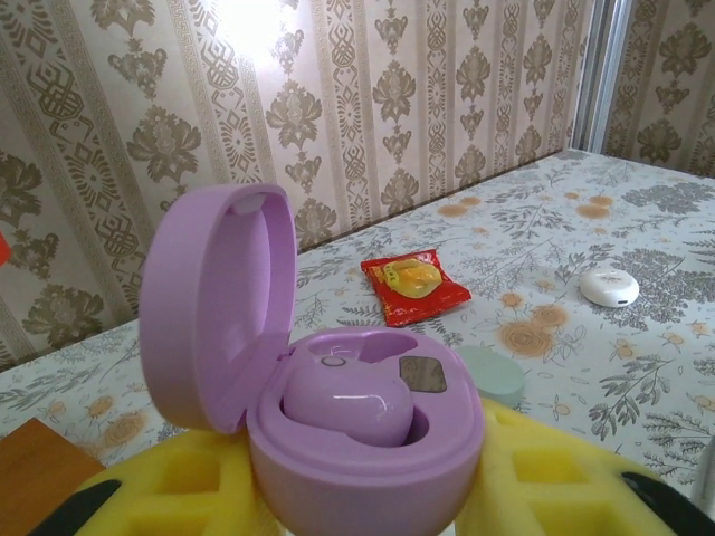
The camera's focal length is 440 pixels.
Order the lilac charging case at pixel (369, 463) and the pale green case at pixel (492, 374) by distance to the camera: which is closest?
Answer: The lilac charging case
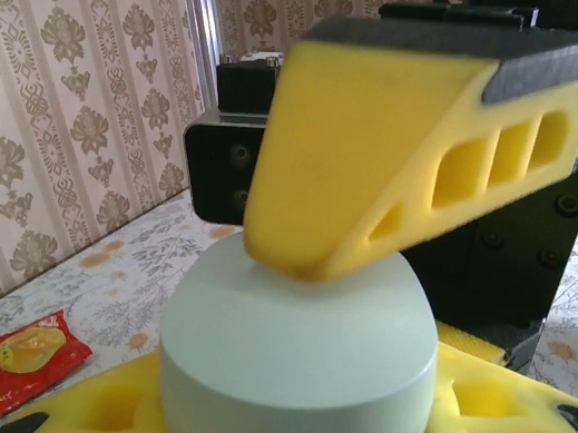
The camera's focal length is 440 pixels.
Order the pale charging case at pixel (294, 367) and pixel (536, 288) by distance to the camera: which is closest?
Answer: The pale charging case at pixel (294, 367)
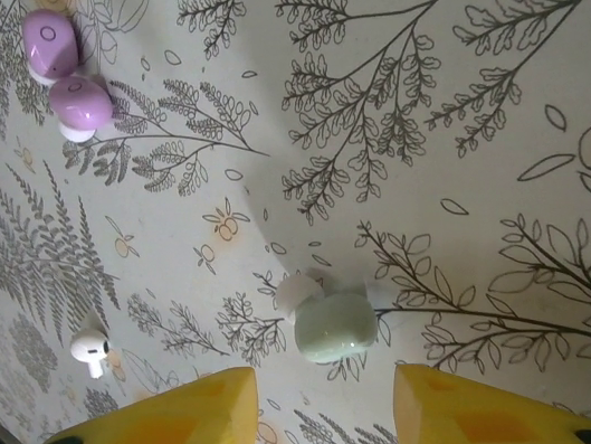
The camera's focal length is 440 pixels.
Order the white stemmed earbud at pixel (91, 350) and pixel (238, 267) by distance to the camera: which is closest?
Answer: Pixel (238, 267)
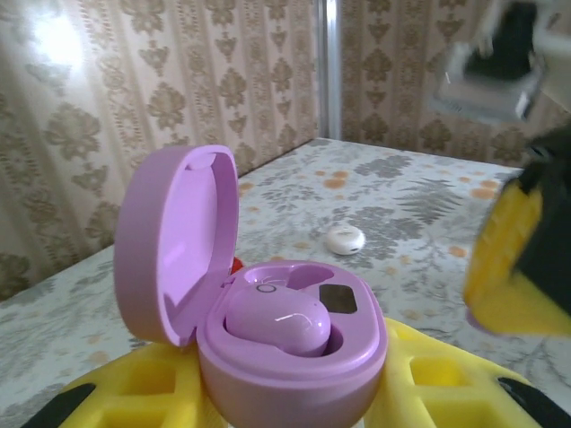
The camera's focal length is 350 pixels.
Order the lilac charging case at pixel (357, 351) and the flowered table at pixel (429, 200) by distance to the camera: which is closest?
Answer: The lilac charging case
